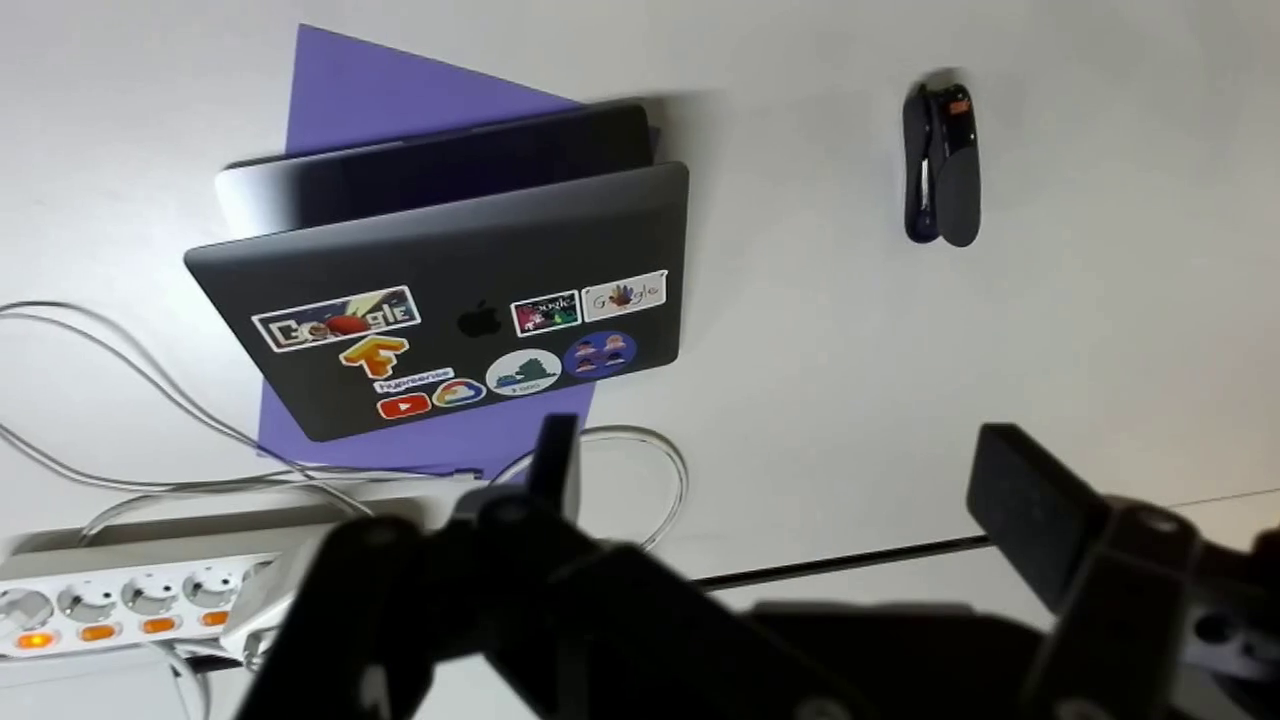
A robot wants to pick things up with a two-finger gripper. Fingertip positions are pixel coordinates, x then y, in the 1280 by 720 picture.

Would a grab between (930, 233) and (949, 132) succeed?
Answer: No

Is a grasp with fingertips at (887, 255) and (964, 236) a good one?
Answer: No

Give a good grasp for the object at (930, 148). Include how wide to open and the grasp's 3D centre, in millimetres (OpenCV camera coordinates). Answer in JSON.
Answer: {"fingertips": [[893, 179], [983, 160]], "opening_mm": 80, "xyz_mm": [235, -154, 586]}

